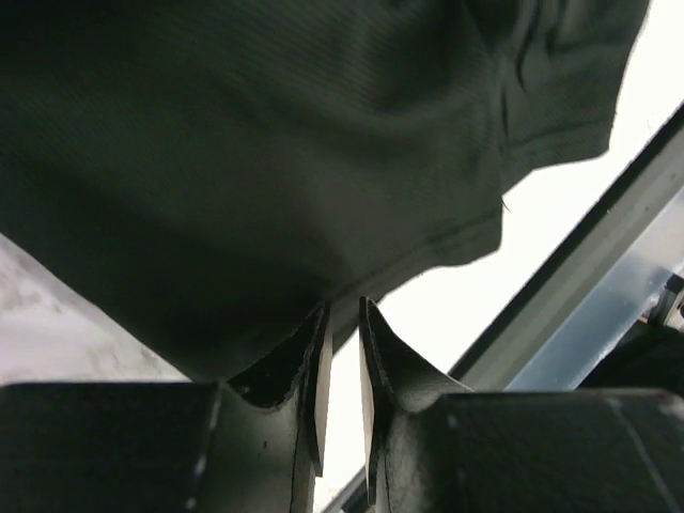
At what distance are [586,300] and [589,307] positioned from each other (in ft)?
0.10

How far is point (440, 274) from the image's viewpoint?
0.687 ft

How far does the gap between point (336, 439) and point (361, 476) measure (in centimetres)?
8.7

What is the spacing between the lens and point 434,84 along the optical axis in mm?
134

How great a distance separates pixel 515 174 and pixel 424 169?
7.2 cm

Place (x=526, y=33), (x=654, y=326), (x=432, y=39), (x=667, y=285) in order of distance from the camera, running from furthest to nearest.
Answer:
(x=654, y=326)
(x=667, y=285)
(x=526, y=33)
(x=432, y=39)

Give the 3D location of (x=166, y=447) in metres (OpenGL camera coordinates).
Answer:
(-0.014, -0.015, -0.032)

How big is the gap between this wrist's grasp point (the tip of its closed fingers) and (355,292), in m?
0.02

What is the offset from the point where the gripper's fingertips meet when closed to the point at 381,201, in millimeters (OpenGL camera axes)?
(13, 39, -2)

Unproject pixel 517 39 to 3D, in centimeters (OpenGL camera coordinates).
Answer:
(6.0, 7.8, -14.8)

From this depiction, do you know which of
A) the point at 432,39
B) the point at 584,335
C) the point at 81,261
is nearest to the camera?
the point at 81,261

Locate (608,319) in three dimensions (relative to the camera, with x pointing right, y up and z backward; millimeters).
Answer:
(353, -82, -562)

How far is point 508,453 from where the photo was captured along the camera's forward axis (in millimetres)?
31

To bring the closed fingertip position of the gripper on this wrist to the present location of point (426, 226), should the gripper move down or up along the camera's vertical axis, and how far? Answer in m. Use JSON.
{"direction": "up", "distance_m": 0.032}

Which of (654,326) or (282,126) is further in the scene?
(654,326)

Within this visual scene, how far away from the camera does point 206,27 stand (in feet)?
0.28

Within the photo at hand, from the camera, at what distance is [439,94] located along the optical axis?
13.6 centimetres

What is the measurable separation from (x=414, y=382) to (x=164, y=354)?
3.26 inches

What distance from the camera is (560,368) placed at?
0.54 m

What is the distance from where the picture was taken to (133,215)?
0.318ft

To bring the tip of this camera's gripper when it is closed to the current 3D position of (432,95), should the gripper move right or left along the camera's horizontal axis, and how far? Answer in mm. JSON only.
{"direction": "right", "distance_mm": 29}

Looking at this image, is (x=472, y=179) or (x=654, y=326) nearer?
(x=472, y=179)

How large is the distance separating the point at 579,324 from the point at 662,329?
1.972 feet

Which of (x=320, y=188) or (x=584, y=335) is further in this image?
(x=584, y=335)

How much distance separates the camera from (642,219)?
0.38 meters

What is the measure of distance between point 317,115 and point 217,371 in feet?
0.29

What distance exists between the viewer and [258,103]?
101mm
